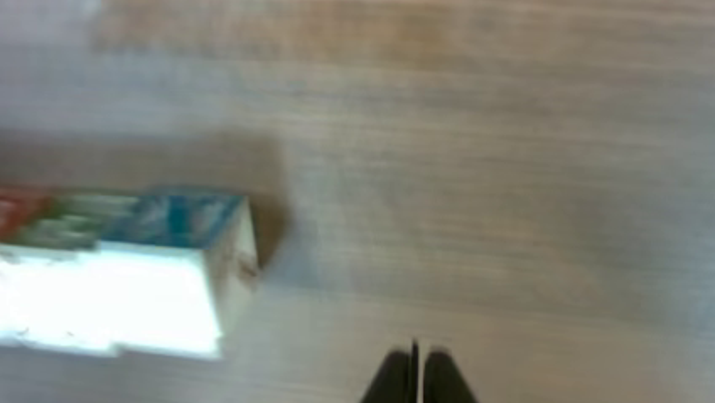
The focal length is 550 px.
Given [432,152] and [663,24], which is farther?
[432,152]

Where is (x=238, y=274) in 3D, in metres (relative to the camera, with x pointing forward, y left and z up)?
(0.156, 0.032, -0.020)

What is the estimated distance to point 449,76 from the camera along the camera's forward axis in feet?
0.41

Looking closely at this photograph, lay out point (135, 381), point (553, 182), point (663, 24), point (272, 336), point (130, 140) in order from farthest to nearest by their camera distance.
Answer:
point (135, 381) > point (272, 336) > point (130, 140) > point (553, 182) > point (663, 24)

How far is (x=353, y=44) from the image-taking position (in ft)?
0.42

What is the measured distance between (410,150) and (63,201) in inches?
4.05

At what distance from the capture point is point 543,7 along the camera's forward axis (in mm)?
112

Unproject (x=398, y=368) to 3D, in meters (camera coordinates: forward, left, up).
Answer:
(0.083, -0.006, -0.025)

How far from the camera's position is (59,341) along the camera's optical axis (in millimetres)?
161

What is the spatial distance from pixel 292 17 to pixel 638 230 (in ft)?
0.33

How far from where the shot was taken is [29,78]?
152mm

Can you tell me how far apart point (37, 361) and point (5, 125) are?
0.10 metres

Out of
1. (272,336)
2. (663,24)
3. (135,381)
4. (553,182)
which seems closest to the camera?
(663,24)

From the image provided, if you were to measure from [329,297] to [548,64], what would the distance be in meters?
0.10

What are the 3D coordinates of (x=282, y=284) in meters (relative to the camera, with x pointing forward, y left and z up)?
(0.173, 0.022, -0.025)

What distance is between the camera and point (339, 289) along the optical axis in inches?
6.63

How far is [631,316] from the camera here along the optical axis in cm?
15.1

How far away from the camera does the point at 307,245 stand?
0.532ft

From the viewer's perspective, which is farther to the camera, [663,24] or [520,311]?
[520,311]

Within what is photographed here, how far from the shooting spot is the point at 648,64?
0.372ft

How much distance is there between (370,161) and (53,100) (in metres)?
0.09

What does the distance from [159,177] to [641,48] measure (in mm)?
130
